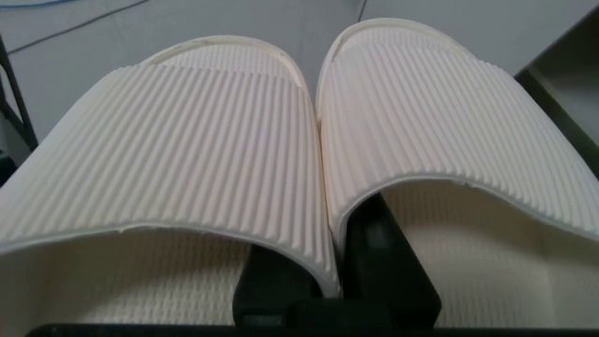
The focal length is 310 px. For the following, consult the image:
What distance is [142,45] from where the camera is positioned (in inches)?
31.77

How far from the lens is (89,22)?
0.829 metres

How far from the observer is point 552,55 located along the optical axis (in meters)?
0.414

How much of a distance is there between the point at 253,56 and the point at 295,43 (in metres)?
0.737

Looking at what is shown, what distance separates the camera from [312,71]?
2.703 feet

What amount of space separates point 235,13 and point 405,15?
21.68 inches

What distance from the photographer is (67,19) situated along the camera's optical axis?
0.828 meters

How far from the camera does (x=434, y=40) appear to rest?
0.165 metres

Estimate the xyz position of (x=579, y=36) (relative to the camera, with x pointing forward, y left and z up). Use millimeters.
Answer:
(428, -394, 183)

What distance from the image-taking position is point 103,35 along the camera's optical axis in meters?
0.815

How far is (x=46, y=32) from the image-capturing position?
0.814 metres

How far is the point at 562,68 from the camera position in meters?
0.403

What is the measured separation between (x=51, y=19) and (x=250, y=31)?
53.7cm

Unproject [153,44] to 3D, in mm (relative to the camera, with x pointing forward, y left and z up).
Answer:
(806, 385, 324)

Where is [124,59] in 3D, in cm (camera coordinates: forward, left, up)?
(79.4, 45.6, 28.1)

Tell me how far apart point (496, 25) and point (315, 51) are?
1.788 ft
